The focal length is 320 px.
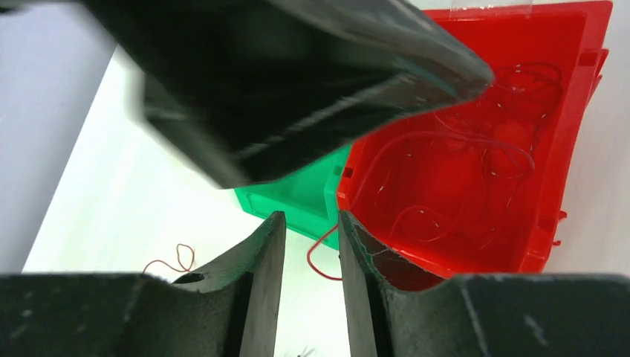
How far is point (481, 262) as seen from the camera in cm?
21.2

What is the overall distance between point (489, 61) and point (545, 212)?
121 mm

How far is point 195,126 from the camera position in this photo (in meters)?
0.072

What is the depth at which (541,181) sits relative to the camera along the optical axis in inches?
6.45

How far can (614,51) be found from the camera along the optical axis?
0.732 ft

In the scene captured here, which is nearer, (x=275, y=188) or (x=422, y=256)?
(x=422, y=256)

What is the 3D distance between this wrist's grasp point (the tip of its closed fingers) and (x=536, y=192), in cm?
12.1

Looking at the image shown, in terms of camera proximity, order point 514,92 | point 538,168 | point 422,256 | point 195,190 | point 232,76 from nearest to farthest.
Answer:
point 232,76, point 538,168, point 422,256, point 514,92, point 195,190

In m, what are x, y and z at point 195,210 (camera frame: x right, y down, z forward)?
(-0.150, 0.039, 0.408)

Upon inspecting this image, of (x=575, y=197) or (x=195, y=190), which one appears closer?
(x=575, y=197)

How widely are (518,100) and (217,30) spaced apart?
0.252m

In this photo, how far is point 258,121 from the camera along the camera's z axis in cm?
7.7

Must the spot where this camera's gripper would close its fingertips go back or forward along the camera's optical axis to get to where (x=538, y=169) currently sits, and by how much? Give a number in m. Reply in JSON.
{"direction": "forward", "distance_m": 0.025}

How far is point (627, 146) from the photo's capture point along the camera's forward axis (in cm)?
20.6

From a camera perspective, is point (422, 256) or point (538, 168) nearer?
point (538, 168)

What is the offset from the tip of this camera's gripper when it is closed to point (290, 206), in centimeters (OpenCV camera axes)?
(-1.8, 0.6, 12.9)

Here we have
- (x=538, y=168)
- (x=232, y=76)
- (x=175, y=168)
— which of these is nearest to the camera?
(x=232, y=76)

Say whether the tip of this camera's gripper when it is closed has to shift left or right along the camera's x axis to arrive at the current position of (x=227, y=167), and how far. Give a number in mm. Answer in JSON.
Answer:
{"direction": "left", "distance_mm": 20}

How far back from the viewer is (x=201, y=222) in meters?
0.397

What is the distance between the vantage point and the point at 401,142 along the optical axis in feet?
0.868

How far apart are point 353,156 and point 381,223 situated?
0.215 feet

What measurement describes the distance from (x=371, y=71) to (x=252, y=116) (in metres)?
0.030

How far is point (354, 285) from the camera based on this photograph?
0.099 meters

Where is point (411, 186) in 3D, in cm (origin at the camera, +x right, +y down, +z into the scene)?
(8.2, 0.5, 26.8)

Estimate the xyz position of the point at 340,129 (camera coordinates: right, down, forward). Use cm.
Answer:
(0.8, -1.5, 9.6)

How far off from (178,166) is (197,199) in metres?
0.072

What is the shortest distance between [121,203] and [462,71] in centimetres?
54.7
